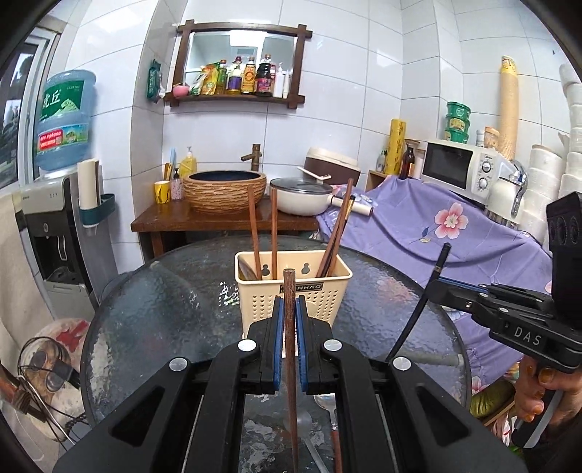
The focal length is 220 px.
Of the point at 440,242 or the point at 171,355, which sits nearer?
the point at 171,355

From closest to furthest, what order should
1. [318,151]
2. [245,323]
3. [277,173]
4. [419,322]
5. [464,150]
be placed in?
[245,323]
[419,322]
[464,150]
[318,151]
[277,173]

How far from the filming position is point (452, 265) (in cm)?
67.4

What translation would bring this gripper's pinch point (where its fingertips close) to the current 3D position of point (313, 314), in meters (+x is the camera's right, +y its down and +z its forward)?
(0.031, 0.060, 0.160)

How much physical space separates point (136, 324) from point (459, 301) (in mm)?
474

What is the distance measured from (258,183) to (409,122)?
1.091 metres

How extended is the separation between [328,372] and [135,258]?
1098mm

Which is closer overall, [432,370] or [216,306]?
[432,370]

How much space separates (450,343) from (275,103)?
131.3 cm

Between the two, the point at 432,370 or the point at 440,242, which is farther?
the point at 440,242

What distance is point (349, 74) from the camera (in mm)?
1058

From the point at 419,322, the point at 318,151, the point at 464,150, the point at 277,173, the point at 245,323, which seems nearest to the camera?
the point at 245,323

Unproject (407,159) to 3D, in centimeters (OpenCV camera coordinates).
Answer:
(64.3, -47.0, 104.8)

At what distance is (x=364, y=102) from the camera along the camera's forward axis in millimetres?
1159

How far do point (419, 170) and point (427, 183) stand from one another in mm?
125

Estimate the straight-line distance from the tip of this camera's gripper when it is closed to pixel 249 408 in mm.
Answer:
219

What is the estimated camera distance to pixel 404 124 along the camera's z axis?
1081 millimetres

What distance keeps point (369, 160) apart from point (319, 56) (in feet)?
2.494

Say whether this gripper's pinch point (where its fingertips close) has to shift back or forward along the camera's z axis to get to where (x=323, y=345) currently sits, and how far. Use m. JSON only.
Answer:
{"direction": "back", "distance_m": 0.053}

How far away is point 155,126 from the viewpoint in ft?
2.858

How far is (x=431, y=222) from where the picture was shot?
2.748 ft

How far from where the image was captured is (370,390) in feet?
0.178

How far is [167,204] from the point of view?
993 mm

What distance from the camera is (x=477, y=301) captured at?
112mm

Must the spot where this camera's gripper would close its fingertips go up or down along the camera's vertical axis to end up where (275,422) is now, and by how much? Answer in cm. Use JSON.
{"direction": "down", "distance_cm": 19.5}

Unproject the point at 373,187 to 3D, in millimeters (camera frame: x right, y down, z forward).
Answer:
(542, -374, 1369)

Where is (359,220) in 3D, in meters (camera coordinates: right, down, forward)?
(0.292, -0.102, 0.914)
